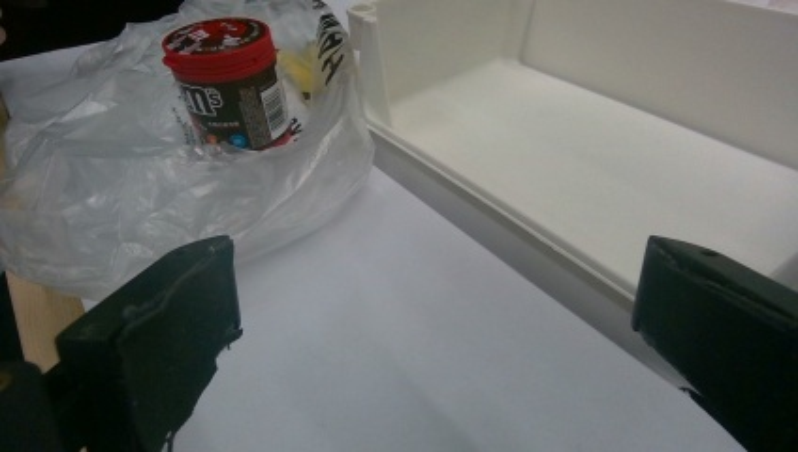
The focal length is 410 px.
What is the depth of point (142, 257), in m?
0.172
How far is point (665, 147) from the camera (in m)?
0.282
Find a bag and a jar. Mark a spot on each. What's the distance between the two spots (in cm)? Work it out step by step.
Bag: pixel (111, 189), depth ≈ 21.5 cm
Jar: pixel (228, 85), depth ≈ 24.2 cm
Offset across the image ≈ 8.2 cm
Depth offset = 24.2 − 21.5 = 2.7 cm
Total distance = √(offset across the image² + depth offset²) = √(8.2² + 2.7²) = 8.6 cm
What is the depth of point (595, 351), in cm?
17.9
